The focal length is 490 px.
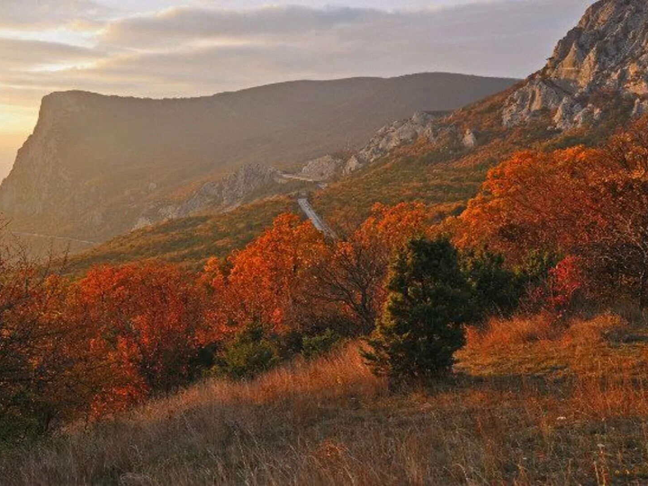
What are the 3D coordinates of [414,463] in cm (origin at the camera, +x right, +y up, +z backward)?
(89, -220, -491)

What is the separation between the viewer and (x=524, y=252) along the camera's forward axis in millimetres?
26402

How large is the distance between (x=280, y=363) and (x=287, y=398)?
8.45 m

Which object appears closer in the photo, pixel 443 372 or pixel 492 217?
pixel 443 372

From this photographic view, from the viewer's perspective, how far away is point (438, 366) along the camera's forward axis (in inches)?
390

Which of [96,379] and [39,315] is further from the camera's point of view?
[96,379]

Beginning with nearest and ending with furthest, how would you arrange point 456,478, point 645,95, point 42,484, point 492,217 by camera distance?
point 456,478, point 42,484, point 492,217, point 645,95

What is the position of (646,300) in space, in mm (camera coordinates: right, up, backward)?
(9078, -1621, -14329)

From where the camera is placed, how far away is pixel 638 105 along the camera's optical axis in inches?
3107

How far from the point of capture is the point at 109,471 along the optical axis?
6.92 m

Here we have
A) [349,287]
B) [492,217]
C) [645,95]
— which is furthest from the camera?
[645,95]

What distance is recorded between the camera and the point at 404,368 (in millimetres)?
9975

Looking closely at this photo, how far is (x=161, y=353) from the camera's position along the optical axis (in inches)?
1086

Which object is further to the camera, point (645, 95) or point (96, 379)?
point (645, 95)

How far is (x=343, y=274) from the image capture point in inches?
890

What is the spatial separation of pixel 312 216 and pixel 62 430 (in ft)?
183

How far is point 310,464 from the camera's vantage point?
17.9ft

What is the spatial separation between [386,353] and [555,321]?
196 inches

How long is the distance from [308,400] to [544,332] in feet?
20.2

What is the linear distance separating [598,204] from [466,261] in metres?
4.58

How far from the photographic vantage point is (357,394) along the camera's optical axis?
9702mm

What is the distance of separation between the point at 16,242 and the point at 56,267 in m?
6.46

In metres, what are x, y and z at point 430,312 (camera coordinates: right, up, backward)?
(2.15, -1.42, -10.04)
